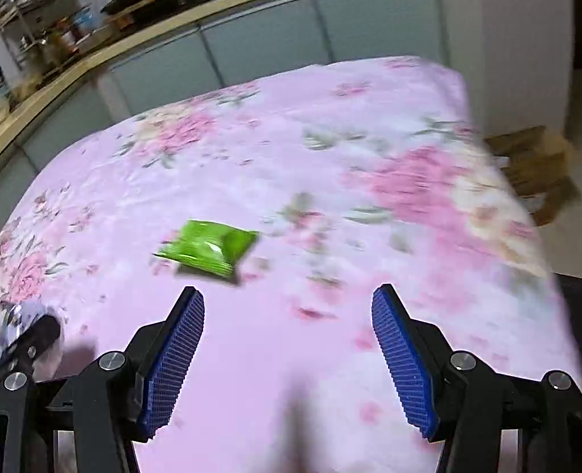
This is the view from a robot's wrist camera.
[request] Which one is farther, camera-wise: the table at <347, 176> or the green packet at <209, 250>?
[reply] The table
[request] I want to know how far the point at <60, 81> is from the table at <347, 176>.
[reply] Roughly 102.1 cm
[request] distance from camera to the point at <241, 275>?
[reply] Roughly 24.0 cm
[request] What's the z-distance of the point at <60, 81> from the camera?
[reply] Roughly 82.2 cm
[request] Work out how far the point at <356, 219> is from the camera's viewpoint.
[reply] Roughly 23.4 cm
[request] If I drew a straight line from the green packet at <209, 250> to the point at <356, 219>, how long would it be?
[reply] Roughly 10.1 cm
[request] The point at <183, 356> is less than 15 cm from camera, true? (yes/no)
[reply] Yes
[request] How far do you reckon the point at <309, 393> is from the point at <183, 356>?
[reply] Roughly 9.3 cm
